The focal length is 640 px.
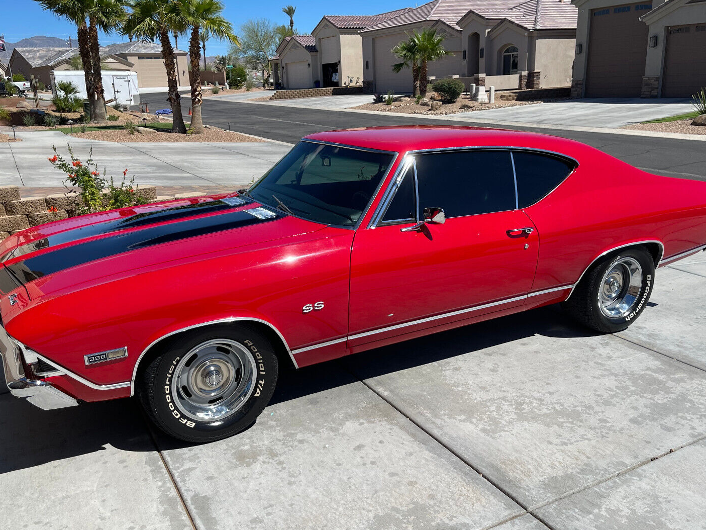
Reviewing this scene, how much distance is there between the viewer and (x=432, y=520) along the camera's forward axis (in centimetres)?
297

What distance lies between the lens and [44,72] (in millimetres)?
78181

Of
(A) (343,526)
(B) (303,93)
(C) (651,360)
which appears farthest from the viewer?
(B) (303,93)

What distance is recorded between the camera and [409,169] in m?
4.08

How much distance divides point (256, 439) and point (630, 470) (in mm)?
2045

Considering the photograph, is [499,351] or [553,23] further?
[553,23]

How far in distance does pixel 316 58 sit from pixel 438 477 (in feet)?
186

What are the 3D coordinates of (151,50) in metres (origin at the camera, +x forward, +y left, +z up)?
(77.48, 24.38, 25.91)

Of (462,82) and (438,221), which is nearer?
(438,221)

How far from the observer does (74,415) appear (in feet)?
13.0

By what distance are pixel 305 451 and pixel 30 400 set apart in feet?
4.72

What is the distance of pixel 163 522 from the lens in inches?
117

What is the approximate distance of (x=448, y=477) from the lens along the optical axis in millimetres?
3294

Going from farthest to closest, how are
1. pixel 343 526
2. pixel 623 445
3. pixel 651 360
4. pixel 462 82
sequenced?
1. pixel 462 82
2. pixel 651 360
3. pixel 623 445
4. pixel 343 526

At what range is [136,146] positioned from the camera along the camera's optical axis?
19.5 metres

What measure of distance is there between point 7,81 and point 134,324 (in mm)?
64150

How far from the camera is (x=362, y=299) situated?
381 centimetres

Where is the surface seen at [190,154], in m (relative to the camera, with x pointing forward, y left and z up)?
(17.48, 4.44, 3.03)

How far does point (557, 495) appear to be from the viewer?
10.3 feet

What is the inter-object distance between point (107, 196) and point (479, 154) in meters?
4.98

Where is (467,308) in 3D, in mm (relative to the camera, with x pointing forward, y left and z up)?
(4303, -769, -294)

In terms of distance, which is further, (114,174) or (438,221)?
(114,174)

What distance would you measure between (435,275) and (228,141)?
18612 mm
